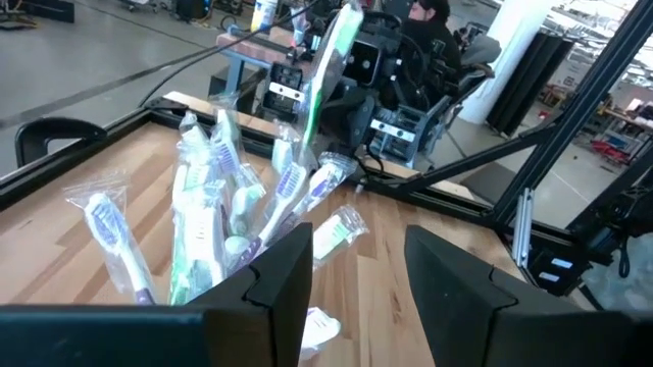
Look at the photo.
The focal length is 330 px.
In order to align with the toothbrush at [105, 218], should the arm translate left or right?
left

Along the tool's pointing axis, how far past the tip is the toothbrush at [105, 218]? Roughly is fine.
about 55 millimetres

